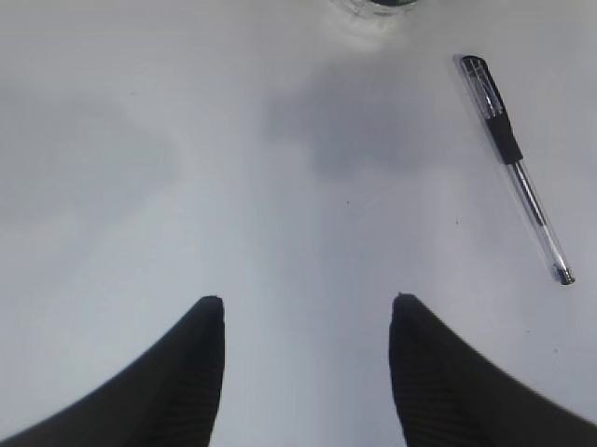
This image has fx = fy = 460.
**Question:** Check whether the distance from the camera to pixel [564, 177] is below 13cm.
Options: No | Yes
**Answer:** No

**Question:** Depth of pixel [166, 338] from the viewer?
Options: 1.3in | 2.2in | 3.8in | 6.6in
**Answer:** 3.8in

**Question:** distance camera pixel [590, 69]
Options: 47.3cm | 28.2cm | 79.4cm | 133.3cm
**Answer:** 28.2cm

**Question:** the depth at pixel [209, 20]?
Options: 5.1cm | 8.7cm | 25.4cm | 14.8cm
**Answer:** 25.4cm

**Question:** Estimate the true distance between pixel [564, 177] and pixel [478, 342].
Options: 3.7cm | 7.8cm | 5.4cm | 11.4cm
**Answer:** 11.4cm

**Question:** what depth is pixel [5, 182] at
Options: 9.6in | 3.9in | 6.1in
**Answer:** 9.6in

